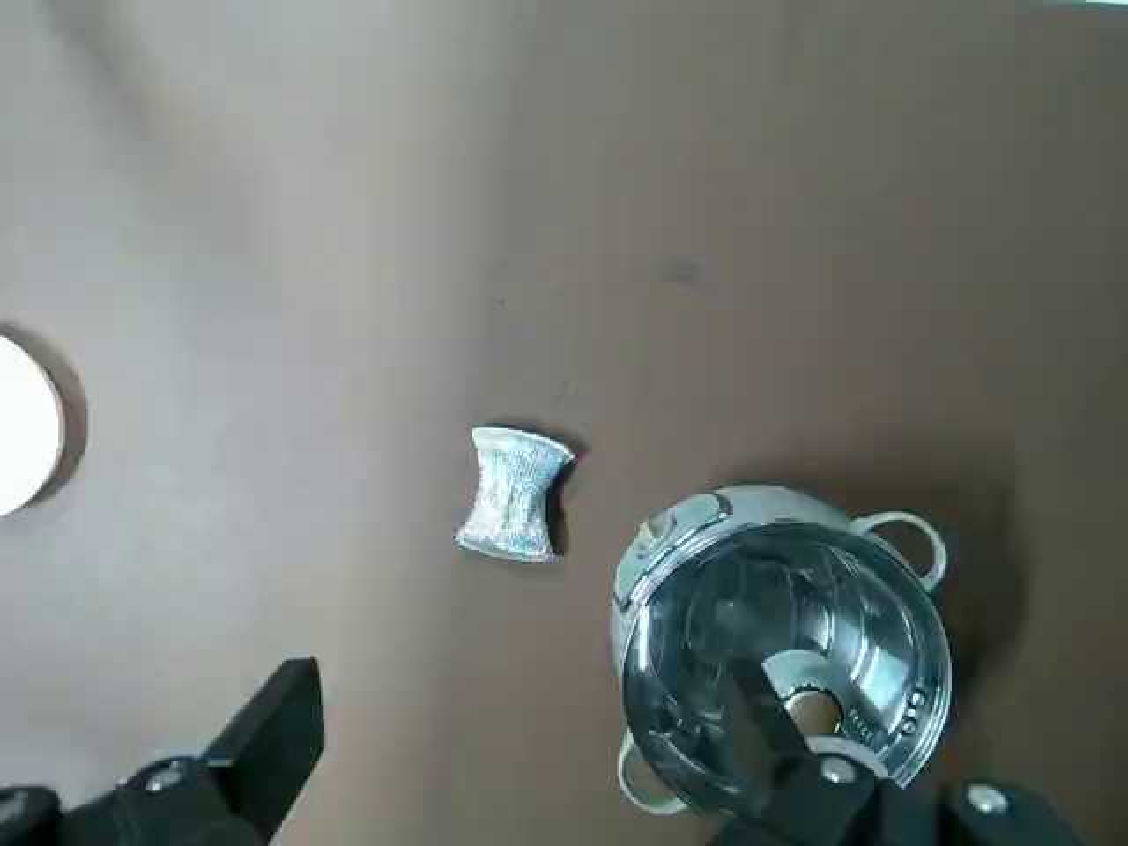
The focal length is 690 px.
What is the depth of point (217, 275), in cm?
62.9
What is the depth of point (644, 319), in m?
0.61
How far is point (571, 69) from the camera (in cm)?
59.7
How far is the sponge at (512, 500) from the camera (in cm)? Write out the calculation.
Real size ≈ 12.0 cm
Opposite edges: (501, 557), (526, 431)
Apparent size = sqrt((526 - 501)^2 + (557 - 431)^2) = 128 px
Depth = focal length * real size / apparent size = 690 * 12.0 / 128 = 64.7 cm
